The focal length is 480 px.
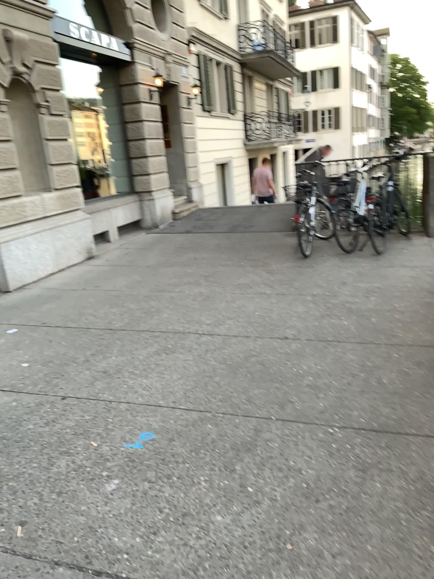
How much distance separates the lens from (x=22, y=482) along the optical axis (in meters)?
2.26

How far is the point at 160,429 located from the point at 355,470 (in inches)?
40.1

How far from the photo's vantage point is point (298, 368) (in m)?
3.20

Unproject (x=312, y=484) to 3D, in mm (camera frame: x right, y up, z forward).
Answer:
(413, -860, 2121)

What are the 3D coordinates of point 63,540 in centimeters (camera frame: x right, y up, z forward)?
(-61, -99, 190)

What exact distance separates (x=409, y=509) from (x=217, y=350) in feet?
6.10

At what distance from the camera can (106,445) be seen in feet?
8.17

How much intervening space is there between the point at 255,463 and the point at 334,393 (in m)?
0.80

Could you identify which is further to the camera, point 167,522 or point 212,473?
point 212,473

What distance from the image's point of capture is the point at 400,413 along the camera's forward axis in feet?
8.57

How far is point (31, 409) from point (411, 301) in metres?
3.23

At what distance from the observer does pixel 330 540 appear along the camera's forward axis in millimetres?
1816

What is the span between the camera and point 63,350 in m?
3.77

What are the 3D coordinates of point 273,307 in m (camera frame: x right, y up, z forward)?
(0.50, -0.18, 4.39)

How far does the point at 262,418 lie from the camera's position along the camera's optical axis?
8.69 ft

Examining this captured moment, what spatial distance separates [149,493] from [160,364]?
134 cm

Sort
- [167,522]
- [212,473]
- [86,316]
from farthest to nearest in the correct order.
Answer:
[86,316] > [212,473] > [167,522]

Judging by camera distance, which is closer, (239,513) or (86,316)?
(239,513)

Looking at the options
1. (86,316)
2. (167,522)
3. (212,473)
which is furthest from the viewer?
(86,316)

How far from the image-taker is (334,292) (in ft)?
15.4

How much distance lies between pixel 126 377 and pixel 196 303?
5.14 ft

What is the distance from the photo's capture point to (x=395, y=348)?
3402 mm
